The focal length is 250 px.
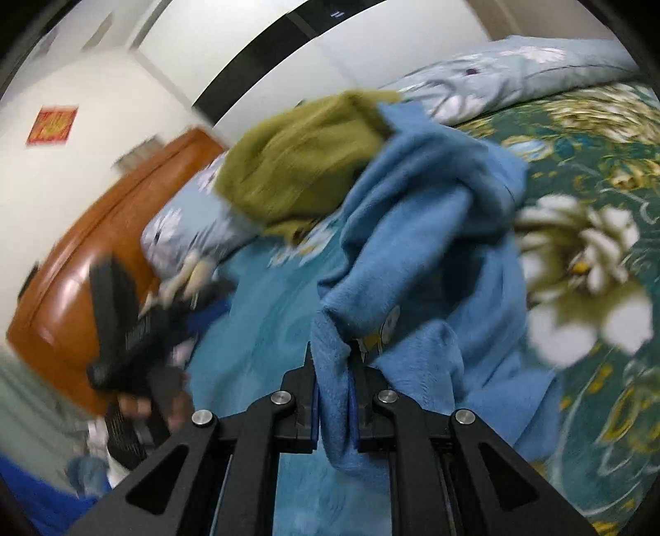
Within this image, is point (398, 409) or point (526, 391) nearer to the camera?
point (398, 409)

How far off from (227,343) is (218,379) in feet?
0.230

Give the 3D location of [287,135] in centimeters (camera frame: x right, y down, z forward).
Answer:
(-7.5, -26.2, 38.9)

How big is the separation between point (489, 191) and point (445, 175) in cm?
3.2

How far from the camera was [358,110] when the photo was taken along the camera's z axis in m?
0.382

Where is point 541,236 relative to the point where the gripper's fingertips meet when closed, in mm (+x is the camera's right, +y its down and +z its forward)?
(173, -75, 21)

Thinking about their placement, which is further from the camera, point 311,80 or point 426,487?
point 311,80

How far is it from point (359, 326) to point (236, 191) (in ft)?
1.483

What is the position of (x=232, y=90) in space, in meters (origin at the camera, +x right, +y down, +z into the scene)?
(-0.710, -1.407, 1.352)

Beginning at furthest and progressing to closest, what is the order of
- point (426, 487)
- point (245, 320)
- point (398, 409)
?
point (245, 320)
point (398, 409)
point (426, 487)

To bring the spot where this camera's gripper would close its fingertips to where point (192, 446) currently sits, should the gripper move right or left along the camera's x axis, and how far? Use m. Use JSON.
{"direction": "left", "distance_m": 0.039}

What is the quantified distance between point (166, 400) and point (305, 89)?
182.0cm

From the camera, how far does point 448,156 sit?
0.106 metres

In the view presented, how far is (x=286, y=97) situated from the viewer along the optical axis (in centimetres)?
138.3

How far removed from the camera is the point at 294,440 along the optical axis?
0.063 metres

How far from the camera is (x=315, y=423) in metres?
0.071

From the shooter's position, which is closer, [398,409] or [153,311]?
[398,409]

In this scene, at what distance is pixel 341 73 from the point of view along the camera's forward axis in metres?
1.212

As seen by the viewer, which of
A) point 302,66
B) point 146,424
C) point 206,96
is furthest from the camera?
point 206,96

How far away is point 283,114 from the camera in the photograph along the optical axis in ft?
1.349

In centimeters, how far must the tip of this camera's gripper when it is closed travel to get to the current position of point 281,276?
29.6

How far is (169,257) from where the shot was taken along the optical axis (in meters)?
0.774

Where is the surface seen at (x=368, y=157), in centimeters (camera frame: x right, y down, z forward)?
(6.1, -19.7, 35.9)

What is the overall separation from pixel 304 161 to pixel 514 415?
1.379ft

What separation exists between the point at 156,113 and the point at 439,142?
2.083 meters

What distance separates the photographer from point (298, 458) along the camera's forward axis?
6.91 inches

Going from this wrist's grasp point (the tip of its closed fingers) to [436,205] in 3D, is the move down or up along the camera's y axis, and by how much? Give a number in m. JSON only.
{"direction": "up", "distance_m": 0.074}
